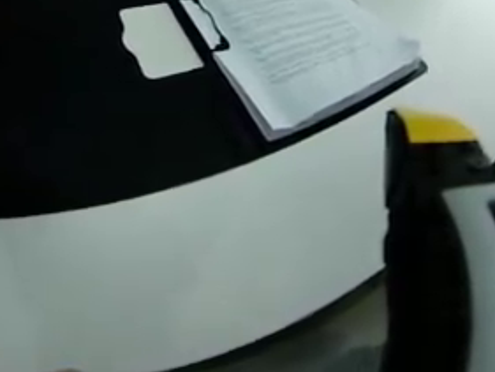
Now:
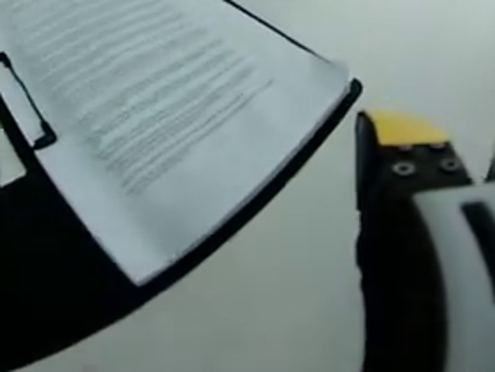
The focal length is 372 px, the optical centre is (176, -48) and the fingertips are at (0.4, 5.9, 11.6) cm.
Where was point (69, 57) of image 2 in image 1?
[242, 3]
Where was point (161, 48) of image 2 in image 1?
[303, 10]
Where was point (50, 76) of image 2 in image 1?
[228, 11]
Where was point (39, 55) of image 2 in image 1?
out of view
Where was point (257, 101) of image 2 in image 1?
[360, 51]
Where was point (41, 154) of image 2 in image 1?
[218, 54]
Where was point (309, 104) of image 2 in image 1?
[390, 62]
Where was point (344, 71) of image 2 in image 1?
[415, 48]
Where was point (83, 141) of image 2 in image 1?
[248, 50]
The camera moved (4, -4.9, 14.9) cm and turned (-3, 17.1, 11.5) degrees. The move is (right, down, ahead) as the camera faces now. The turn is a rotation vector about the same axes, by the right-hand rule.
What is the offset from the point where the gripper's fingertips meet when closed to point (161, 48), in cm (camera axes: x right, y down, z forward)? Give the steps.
In image 1: (303, 10)
Lens distortion: small
Corrected for the turn = (303, 10) rotated by (3, -17.1, -11.5) degrees = (194, -27)
Disparity in y = -27 − 48 = -75 px
Pixels from centre = -27 − (-48) = 21 px
Depth = (focal length × move down − pixels from centre × move ahead) ÷ disparity = (372 × (-4.9) − 21 × 14.9) ÷ (-75) = (-1822.8 − 312.9) ÷ (-75) = -2135.7 ÷ (-75) = 28.5 cm
Right of the camera ≈ -1.2 cm
Down from the camera ≈ 7.5 cm
From the fingertips = (right, down, depth) − fingertips = (-1.2, 7.5, 28.5) − (0.4, 5.9, 11.6) = (-1.6, 1.6, 16.9) cm
Between the fingers? no
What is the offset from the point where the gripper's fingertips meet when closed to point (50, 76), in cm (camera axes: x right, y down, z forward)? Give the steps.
In image 1: (228, 11)
Lens distortion: too large to triangulate
Depth ≈ 25.3 cm
Right of the camera ≈ -9.4 cm
Down from the camera ≈ 9.2 cm
From the fingertips = (right, down, depth) − fingertips = (-9.4, 9.2, 25.3) − (0.4, 5.9, 11.6) = (-9.8, 3.3, 13.7) cm
Between the fingers? no
